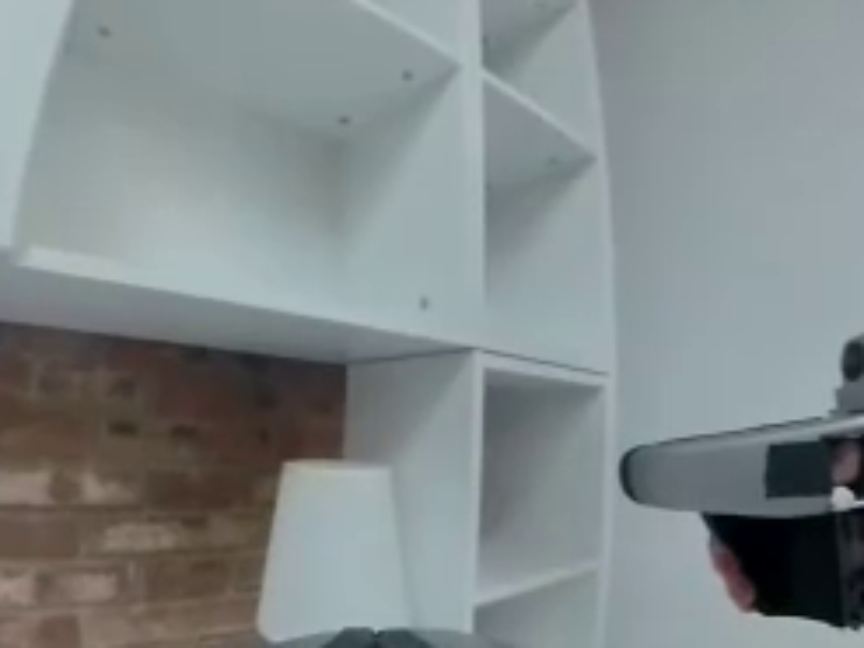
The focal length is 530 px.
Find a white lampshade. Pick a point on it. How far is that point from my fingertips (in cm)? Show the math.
Where the fingertips would meet: at (394, 615), depth ≈ 11.0 cm
White lampshade: at (334, 541), depth ≈ 48.6 cm
Forward = object depth - fingertip depth = 48.6 - 11.0 = 37.6 cm
Right of the fingertips ≈ -3.0 cm
Down from the fingertips ≈ 10.6 cm
Distance = √(forward² + right² + down²) = √(37.6² + (-3.0)² + 10.6²) = 39.2 cm
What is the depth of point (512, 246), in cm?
83.0
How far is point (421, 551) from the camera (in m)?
0.557
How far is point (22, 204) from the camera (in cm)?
28.1
